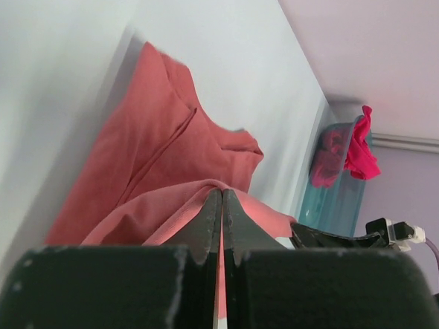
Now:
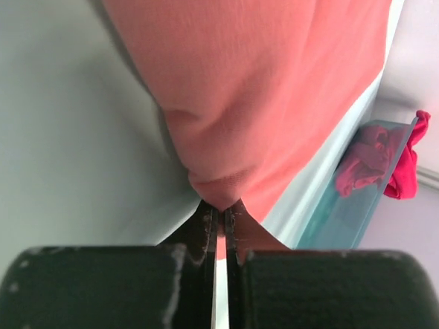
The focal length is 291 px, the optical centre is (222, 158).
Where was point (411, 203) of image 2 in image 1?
[397, 166]
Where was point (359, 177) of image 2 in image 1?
[326, 177]
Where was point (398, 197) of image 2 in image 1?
[364, 179]
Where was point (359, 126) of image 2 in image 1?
[320, 133]
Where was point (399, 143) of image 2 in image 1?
[345, 146]
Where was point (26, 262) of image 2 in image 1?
on the gripper
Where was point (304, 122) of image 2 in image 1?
hidden
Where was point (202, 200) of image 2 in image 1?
on the gripper
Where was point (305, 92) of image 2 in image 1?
hidden
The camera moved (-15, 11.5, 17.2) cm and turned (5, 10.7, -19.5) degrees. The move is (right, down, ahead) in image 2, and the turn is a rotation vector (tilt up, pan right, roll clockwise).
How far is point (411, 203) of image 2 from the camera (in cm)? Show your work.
Same point in image 1: (397, 166)
Lens distortion: small
Corrected for the turn = (397, 166) rotated by (-5, -10.7, 19.5) degrees = (317, 235)
Shift in x = 317 - 411 = -94 px
Pixels from centre = 317 - 222 = 95 px
Depth = (focal length * move right - pixels from centre * move ahead) / shift = (291 * (-15) - 95 * 17.2) / (-94) = (-4365 - 1634) / (-94) = -5999 / (-94) = 63.8 cm
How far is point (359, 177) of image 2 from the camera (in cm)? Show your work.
Same point in image 1: (326, 177)
Lens distortion: small
Corrected for the turn = (326, 177) rotated by (-5, -10.7, 19.5) degrees = (254, 225)
Shift in x = 254 - 359 = -105 px
Pixels from centre = 254 - 222 = 32 px
Depth = (focal length * move right - pixels from centre * move ahead) / shift = (291 * (-15) - 32 * 17.2) / (-105) = (-4365 - 550.4) / (-105) = -4915.4 / (-105) = 46.8 cm
